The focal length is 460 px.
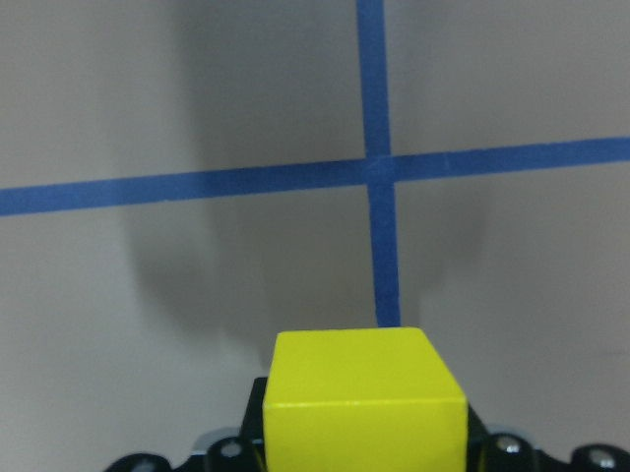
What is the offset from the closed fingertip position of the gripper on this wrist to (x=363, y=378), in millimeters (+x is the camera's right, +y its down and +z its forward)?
(0, -20, -37)

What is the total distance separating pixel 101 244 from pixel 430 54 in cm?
14.2

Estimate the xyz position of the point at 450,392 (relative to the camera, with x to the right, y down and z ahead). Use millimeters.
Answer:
(34, 40, 116)

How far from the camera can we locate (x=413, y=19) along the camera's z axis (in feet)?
0.544

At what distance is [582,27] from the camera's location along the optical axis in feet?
0.558

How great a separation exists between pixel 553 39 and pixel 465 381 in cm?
13.8

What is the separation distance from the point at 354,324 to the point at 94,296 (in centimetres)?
10.2

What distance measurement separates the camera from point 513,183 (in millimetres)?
178

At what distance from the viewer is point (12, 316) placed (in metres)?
0.175

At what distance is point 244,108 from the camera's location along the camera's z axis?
6.61 inches

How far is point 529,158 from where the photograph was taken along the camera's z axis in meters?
0.177

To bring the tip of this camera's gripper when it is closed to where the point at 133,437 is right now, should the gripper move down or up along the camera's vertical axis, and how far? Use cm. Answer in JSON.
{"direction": "down", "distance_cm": 2.4}

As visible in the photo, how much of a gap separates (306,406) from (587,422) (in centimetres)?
15.2

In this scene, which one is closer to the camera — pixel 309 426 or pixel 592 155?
pixel 309 426

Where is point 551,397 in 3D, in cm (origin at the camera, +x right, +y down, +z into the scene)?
(10.0, 6.8, 19.5)

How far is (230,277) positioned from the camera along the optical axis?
17.8 centimetres

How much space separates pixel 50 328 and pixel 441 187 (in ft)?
0.529

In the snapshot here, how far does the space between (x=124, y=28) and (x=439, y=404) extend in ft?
0.521

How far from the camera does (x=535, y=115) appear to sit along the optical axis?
175mm

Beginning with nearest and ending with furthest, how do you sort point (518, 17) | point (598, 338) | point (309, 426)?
point (309, 426)
point (518, 17)
point (598, 338)

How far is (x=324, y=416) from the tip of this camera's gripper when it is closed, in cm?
5.1

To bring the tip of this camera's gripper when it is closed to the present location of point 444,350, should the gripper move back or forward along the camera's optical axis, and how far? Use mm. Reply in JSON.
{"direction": "forward", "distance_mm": 28}

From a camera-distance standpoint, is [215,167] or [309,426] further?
[215,167]

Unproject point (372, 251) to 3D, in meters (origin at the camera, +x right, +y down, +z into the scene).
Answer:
(0.022, 0.005, 0.179)

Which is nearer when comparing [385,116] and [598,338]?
[385,116]

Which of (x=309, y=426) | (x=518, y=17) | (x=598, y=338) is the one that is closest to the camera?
(x=309, y=426)

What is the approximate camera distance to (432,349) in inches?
5.44
